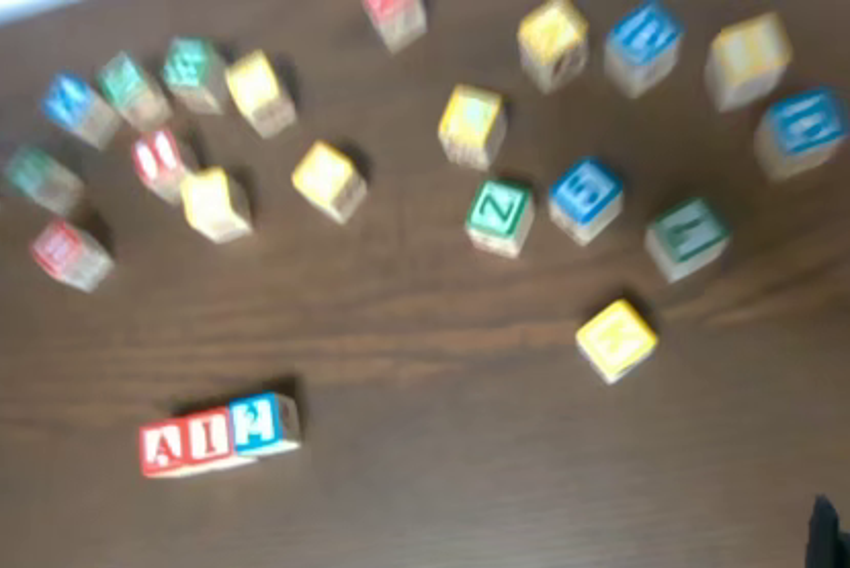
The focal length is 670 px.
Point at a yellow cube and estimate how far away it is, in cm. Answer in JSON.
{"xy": [265, 105], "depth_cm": 43.3}
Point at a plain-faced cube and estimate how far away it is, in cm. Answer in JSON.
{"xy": [752, 48], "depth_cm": 36.6}
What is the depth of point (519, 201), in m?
0.377
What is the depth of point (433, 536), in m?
0.384
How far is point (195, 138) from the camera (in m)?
0.471
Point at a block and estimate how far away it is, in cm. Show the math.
Location: (615, 337)
Edges: (589, 362), (642, 319)
Apparent span = sqrt((642 - 589)^2 + (362 - 319)^2) = 68 px
Real span: about 3.6 cm
Depth = focal length * real span / apparent span = 670 * 3.6 / 68 = 35.5 cm
